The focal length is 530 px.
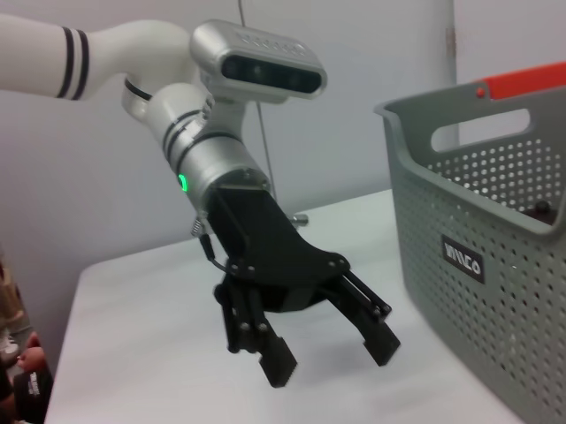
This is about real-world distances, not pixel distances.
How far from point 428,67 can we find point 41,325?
708 millimetres

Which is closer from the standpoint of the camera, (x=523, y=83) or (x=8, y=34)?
(x=8, y=34)

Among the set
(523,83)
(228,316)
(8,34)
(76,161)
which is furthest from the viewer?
(76,161)

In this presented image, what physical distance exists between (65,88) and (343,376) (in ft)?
1.17

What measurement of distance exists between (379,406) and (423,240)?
0.465 ft

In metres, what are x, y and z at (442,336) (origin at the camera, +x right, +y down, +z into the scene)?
(0.134, 0.105, 0.467)

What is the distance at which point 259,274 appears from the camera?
0.36m

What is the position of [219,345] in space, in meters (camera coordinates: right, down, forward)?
(-0.068, 0.129, 0.530)

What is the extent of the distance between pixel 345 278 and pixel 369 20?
1.733ft

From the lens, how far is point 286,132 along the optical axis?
80.8 cm

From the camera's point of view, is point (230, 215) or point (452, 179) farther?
point (452, 179)

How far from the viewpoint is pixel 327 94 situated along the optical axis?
2.643 ft

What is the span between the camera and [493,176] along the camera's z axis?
564 mm

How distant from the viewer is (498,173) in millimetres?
565

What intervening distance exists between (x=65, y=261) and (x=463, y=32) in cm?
67.5

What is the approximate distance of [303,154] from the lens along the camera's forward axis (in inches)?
32.62

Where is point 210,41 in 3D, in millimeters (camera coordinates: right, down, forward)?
(-52, -115, 358)

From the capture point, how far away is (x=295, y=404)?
43.2 centimetres

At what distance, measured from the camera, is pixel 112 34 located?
20.03 inches

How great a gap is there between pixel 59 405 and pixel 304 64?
0.37 meters

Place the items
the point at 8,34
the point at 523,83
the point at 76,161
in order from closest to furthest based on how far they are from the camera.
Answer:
the point at 8,34 → the point at 523,83 → the point at 76,161

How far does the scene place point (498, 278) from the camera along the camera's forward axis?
0.35 meters

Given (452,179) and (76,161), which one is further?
(76,161)
